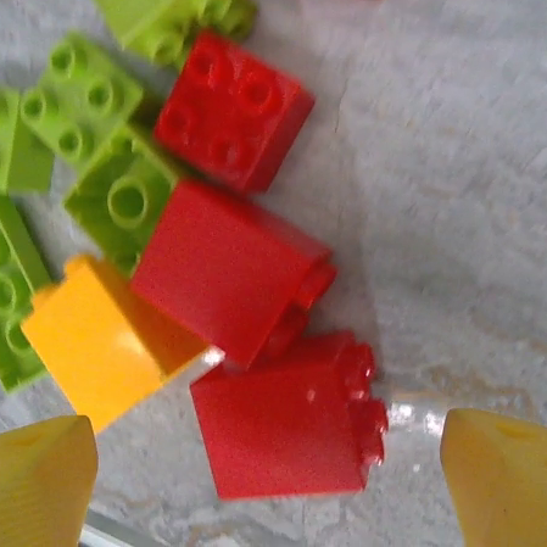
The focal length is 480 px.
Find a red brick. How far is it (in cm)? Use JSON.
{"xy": [286, 425], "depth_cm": 11.3}
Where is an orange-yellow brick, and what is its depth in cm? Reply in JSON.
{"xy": [110, 340], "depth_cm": 12.6}
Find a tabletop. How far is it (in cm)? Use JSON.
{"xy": [506, 206], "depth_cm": 12.2}
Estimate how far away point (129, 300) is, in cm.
12.8
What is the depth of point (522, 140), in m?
0.12
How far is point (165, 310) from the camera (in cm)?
12.1
